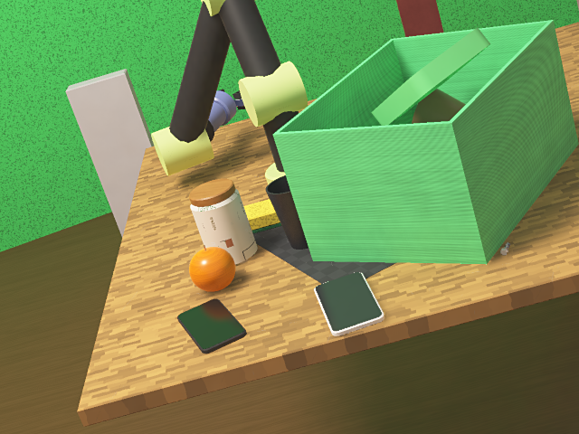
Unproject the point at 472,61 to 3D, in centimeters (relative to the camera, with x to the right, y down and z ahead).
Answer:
(31.1, -26.5, 189.8)

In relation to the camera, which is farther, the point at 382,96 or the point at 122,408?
the point at 382,96

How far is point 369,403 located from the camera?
9.055 ft

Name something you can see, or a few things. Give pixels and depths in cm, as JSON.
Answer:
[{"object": "phone", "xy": [211, 325], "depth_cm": 164.8}]

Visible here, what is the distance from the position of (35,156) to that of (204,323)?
2.92m

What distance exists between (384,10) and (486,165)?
3042mm

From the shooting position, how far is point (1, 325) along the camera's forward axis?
12.607 ft

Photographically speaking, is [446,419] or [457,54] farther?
[446,419]

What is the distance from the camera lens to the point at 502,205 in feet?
5.36

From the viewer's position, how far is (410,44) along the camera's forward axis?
194.6cm

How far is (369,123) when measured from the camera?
1894mm

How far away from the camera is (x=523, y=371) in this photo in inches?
106.10

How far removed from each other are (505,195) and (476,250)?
10.8 cm

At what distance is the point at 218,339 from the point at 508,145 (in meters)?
0.51

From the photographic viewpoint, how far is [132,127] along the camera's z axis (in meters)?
3.77

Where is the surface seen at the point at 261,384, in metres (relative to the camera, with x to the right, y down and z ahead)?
(-0.074, 0.449, 2.990)

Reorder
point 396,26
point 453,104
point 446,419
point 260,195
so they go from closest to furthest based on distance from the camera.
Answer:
point 453,104
point 260,195
point 446,419
point 396,26

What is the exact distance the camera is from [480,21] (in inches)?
182.62
